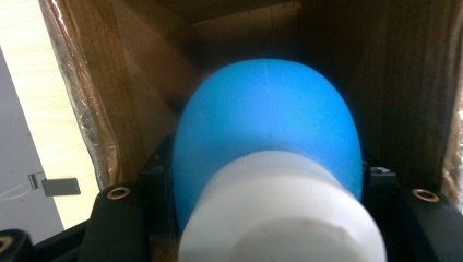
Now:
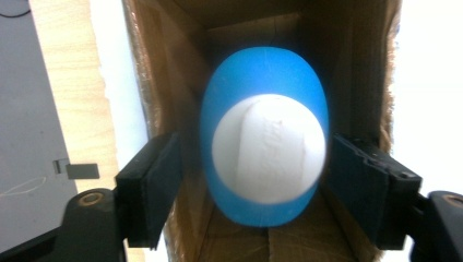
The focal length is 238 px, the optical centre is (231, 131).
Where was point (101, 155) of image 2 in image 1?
[79, 169]
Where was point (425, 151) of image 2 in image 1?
hidden
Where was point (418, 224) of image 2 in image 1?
on the gripper
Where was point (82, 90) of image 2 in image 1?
[53, 96]
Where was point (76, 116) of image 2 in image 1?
[49, 126]
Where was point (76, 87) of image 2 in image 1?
[47, 94]
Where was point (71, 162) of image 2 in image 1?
[47, 177]
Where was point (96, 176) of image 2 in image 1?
[76, 191]
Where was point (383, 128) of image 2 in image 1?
[448, 173]
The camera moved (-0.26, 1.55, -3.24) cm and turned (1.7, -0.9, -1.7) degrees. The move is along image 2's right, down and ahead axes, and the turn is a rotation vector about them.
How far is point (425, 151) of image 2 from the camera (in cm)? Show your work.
Same point in image 1: hidden, so can't triangulate
Depth by eye ≈ 24.9 cm
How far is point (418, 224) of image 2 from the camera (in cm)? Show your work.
Same point in image 1: it moves with the camera, so can't triangulate
Depth by eye ≈ 6.4 cm
